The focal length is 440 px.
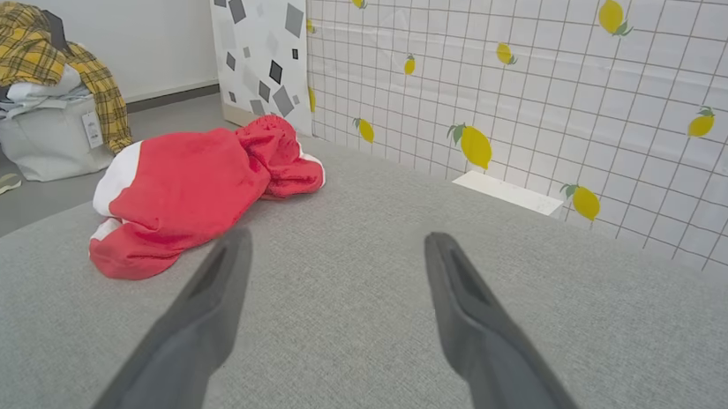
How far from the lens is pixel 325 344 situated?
11.54 inches

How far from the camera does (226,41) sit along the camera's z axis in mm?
1524

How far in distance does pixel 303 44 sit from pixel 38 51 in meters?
0.728

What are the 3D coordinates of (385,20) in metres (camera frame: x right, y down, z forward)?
(0.051, -0.447, 1.068)

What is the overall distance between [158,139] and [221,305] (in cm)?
41.8

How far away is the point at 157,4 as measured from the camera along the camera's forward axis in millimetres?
1740

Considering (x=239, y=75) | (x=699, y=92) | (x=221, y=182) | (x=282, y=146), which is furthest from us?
(x=239, y=75)

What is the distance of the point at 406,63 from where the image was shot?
1.071 meters

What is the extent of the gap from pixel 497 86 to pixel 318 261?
0.725 meters

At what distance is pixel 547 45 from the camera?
33.73 inches

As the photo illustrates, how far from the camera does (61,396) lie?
0.264m

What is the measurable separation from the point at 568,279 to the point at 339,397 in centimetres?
21.0

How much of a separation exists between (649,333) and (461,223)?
0.555 ft

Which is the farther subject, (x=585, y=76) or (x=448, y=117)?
(x=448, y=117)

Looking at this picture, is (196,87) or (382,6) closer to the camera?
(382,6)

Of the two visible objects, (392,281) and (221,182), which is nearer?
(392,281)

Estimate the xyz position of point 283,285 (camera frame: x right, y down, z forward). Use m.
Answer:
(-0.063, 0.064, 0.341)

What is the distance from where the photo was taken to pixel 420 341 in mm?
296

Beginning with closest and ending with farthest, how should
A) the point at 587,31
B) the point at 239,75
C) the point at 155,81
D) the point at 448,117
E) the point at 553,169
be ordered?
1. the point at 587,31
2. the point at 553,169
3. the point at 448,117
4. the point at 239,75
5. the point at 155,81

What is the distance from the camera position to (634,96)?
797 mm

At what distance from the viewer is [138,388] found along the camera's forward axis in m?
0.065

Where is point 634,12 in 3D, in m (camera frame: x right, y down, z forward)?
(0.445, -0.317, 0.752)

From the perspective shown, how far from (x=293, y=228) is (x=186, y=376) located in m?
0.341
